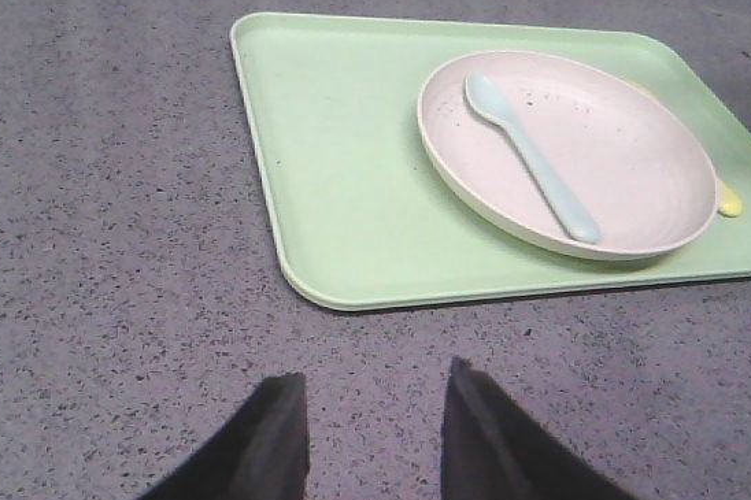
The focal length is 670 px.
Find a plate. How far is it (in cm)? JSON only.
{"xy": [628, 159], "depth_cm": 47.2}
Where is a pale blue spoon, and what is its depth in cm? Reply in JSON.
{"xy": [485, 97], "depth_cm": 47.2}
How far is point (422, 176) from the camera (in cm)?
42.1
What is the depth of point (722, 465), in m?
0.327
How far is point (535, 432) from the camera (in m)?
0.094
